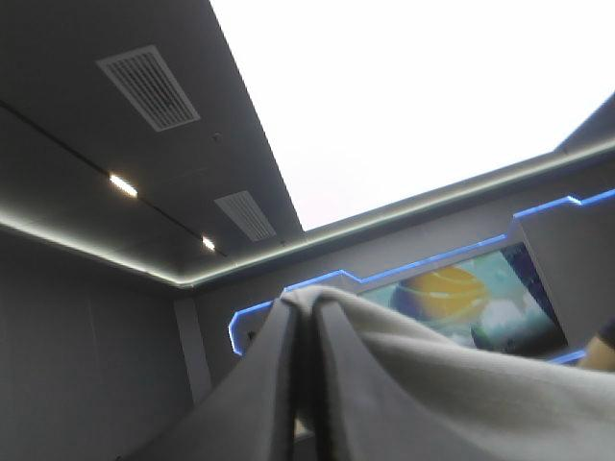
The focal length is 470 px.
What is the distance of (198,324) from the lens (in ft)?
6.479

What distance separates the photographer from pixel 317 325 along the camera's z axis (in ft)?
0.332

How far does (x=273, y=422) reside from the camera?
0.223 ft

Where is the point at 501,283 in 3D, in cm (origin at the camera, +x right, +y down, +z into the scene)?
(75.7, 29.6, 183.6)

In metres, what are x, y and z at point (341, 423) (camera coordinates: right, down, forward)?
(0.005, 0.031, 0.067)

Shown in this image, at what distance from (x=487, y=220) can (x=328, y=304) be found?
2.000 meters

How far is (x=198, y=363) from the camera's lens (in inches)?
75.87

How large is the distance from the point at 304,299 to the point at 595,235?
215.2cm

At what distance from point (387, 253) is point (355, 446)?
194.2cm

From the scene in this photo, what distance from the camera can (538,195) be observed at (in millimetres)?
1974

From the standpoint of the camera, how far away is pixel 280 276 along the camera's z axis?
6.554 ft

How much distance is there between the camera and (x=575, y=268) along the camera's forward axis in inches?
74.25

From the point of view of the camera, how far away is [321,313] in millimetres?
105

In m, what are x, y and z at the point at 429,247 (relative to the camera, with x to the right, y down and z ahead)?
(0.515, 0.166, 1.955)

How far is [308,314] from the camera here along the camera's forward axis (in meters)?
0.111
